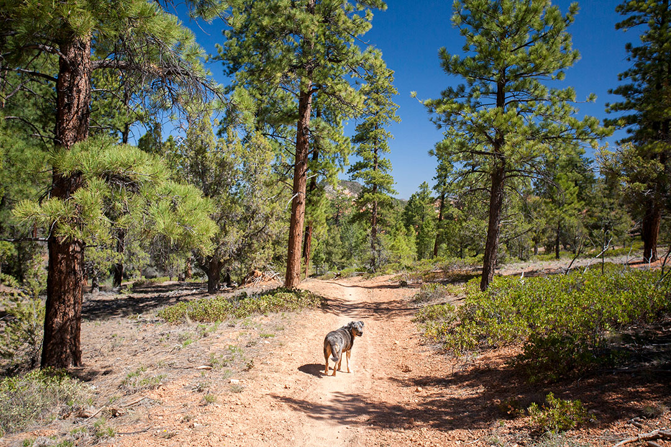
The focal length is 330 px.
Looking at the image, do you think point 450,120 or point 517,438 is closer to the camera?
point 517,438

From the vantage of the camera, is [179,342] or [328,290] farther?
[328,290]

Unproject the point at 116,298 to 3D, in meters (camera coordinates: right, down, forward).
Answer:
(-10.49, 3.58, 15.57)

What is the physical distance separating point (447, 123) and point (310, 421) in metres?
8.65

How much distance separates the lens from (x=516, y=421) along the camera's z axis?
356 cm

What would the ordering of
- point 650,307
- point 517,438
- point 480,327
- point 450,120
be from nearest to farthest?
point 517,438 → point 650,307 → point 480,327 → point 450,120

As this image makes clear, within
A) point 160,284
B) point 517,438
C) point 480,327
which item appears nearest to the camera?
point 517,438

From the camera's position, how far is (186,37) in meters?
5.46

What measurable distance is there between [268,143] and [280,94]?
9.12ft

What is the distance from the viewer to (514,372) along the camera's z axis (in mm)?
4793

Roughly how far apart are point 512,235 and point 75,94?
18.8 meters

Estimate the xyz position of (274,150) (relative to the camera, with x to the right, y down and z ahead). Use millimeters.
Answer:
(-2608, -3112, 13859)

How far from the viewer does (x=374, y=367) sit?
625cm

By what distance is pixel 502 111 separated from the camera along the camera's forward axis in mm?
9031

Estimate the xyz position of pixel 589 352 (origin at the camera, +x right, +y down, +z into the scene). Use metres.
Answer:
(3.25, 1.66, 4.16)

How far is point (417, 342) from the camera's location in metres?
7.43

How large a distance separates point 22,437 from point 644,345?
7.36 metres

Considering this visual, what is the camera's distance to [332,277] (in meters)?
24.2

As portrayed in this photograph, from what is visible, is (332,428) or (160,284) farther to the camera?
(160,284)

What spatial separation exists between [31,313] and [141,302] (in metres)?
8.77

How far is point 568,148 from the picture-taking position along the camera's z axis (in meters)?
8.92

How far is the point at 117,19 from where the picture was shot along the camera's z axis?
14.6ft

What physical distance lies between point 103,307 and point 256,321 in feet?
30.1
